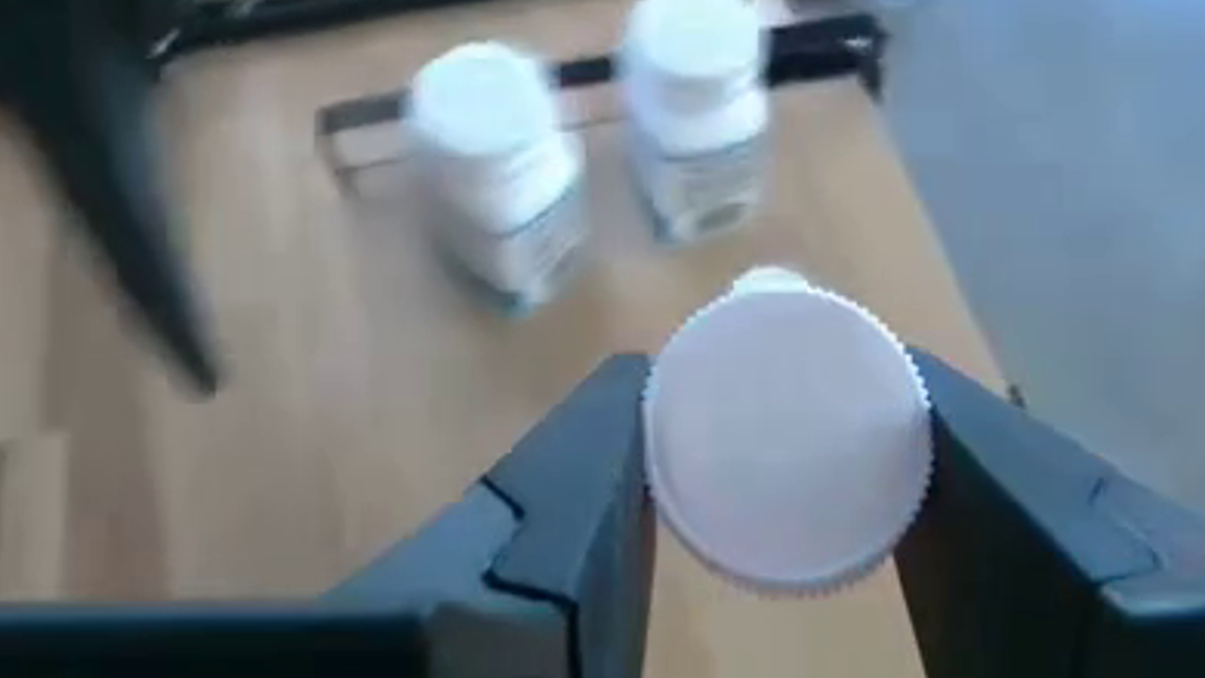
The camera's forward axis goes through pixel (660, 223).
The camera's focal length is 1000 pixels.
position of the white bottle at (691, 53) wrt camera, x right, y down, z forward, units centimeters? 0.4, -4.8, 29.0
